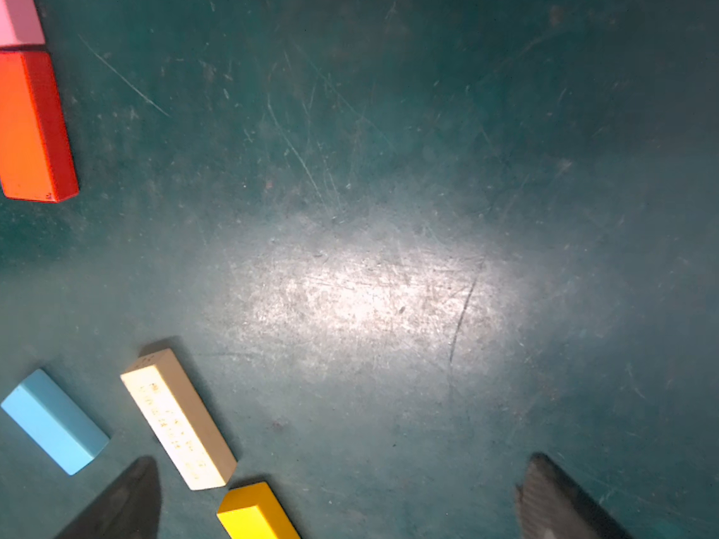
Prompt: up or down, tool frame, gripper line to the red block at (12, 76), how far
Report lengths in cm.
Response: up 6.7

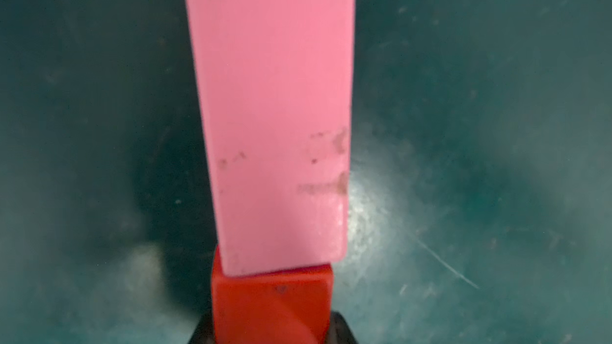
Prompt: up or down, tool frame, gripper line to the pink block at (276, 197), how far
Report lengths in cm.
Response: up 5.1

